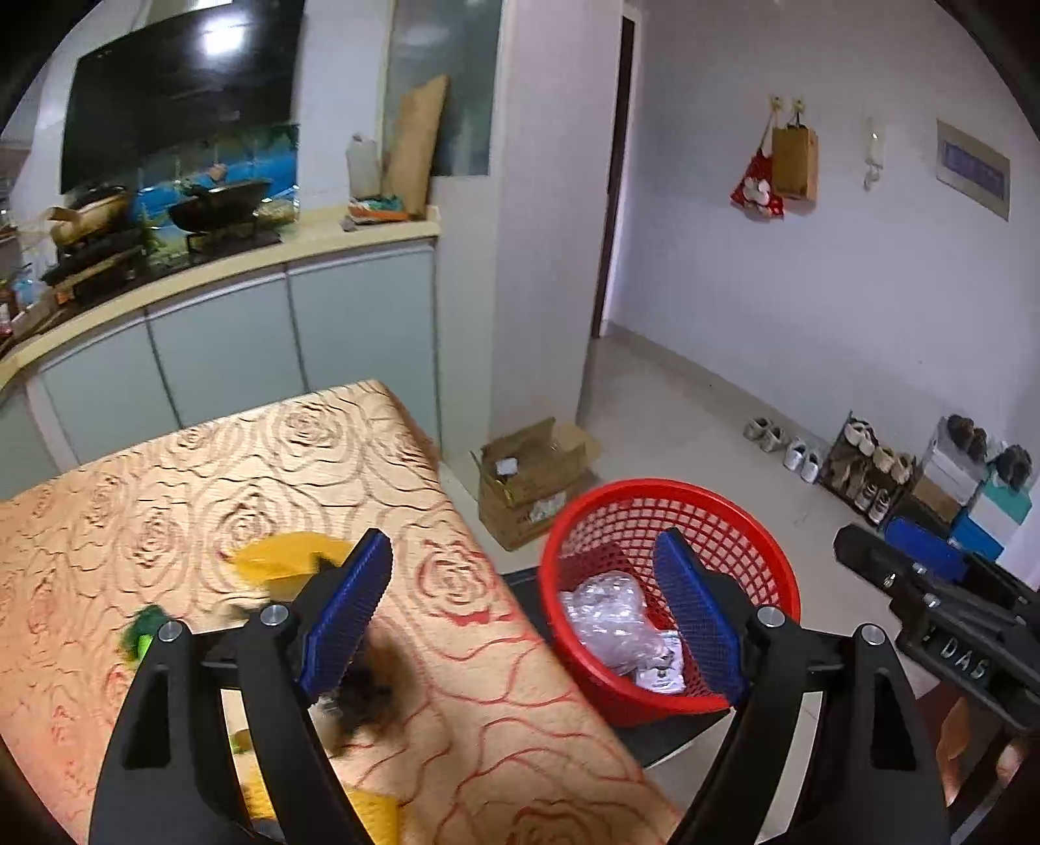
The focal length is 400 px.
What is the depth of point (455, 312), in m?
0.958
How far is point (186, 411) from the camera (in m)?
0.720
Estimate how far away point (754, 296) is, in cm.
157.0
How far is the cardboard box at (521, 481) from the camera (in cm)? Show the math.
Actual span ≈ 38.1 cm
Endpoints: (483, 523), (574, 425)
Span in the image = √((574 - 483)² + (523 - 425)²) = 134 px
Distance from the camera = focal length · actual span / span in the image = 400 · 38.1 / 134 = 113.7 cm
